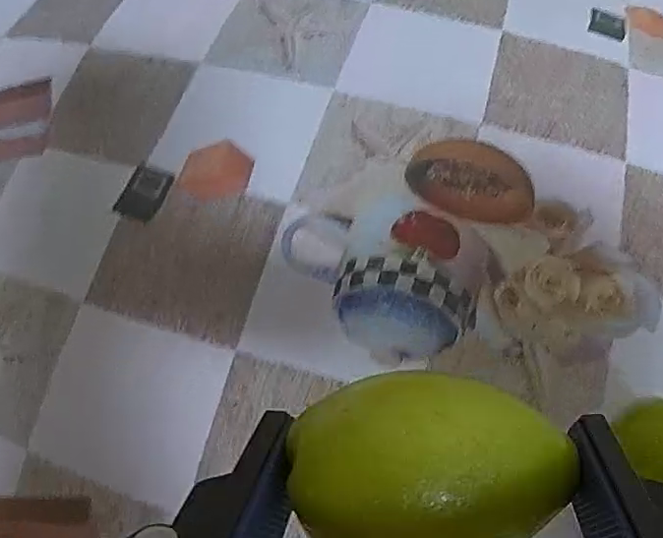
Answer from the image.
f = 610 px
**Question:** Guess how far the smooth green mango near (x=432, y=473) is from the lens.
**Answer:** Roughly 0.090 meters.

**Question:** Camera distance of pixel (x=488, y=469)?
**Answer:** Roughly 0.091 meters.

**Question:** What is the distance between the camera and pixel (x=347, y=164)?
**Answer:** 0.240 meters.

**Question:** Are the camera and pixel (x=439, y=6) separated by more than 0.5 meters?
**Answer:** No

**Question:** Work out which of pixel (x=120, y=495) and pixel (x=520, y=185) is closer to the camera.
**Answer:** Pixel (x=120, y=495) is the nearer one.

